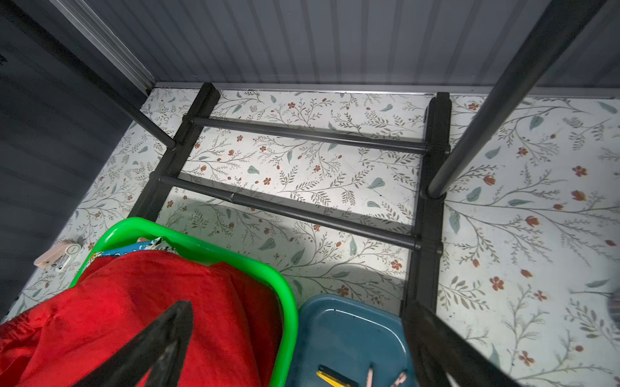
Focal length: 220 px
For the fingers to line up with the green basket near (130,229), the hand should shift 12 in left.
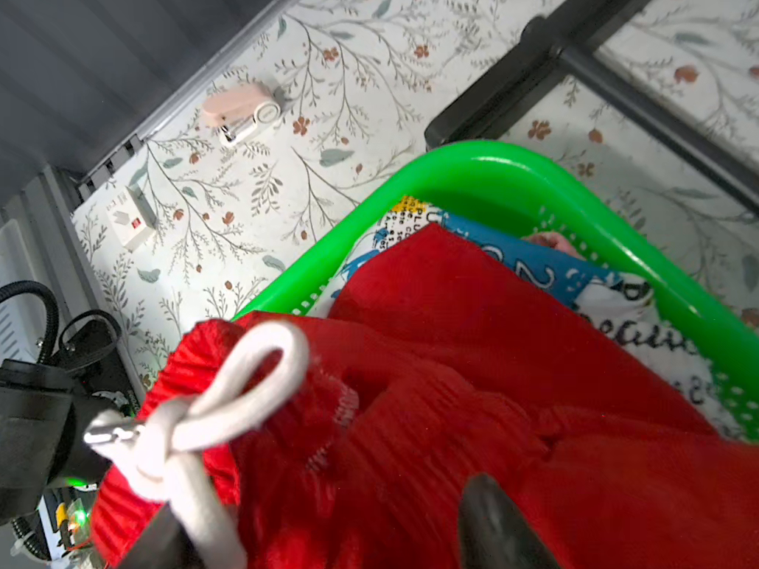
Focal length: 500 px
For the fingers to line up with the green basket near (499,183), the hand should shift 3 in right.
